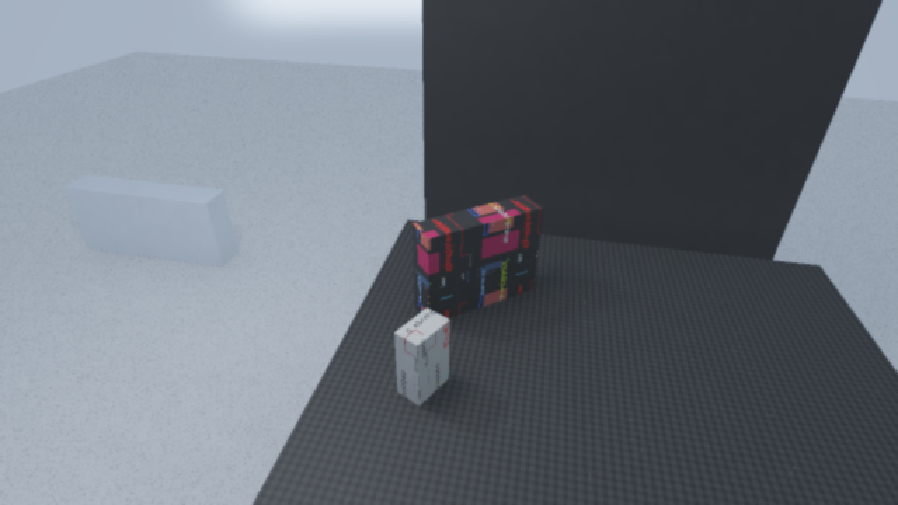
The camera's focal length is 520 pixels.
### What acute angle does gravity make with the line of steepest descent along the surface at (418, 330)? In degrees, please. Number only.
90

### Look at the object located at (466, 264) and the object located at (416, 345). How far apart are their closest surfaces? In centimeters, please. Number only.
10.5

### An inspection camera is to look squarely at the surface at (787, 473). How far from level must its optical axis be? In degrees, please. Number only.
90

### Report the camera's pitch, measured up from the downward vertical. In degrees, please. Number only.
57

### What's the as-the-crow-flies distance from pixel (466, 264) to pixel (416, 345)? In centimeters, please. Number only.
24.0

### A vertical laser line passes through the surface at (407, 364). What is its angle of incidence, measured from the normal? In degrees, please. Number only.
90

